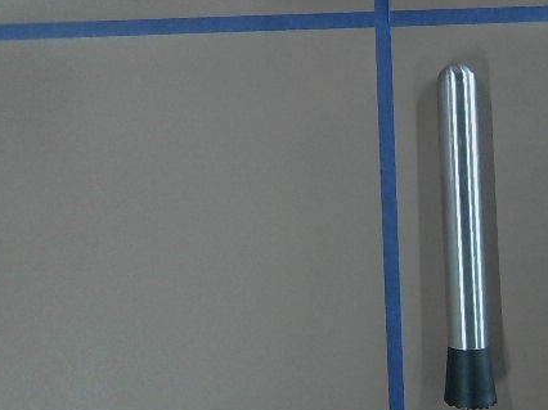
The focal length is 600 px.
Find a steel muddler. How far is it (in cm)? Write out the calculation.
Pixel: (465, 242)
Endpoints: (464, 64), (470, 409)
Apparent size = √((470 - 464)² + (409 - 64)²) = 345 px
Actual size ≈ 20.8 cm
Depth = focal length × actual size / apparent size = 600 × 20.8 / 345 = 36.2 cm
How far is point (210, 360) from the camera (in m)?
0.380
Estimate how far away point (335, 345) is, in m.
0.381
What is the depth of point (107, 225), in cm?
37.6
